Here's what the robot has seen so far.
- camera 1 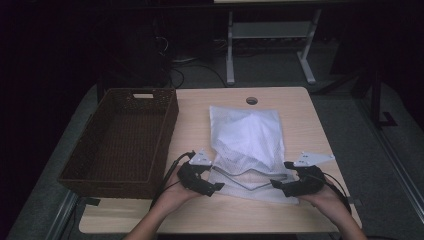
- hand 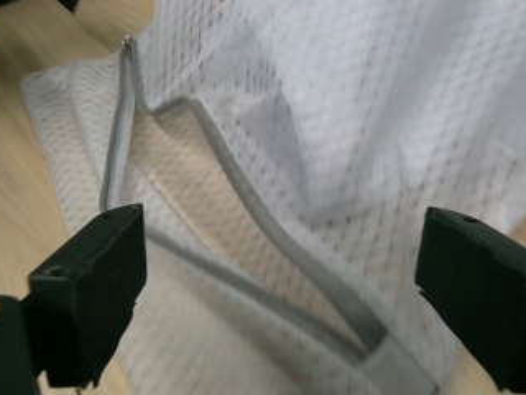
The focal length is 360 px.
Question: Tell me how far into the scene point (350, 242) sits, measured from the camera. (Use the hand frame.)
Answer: 157 millimetres

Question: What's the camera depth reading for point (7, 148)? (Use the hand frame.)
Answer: 206 millimetres

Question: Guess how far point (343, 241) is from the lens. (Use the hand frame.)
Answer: 157 millimetres

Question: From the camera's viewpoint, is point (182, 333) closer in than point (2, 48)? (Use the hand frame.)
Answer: Yep

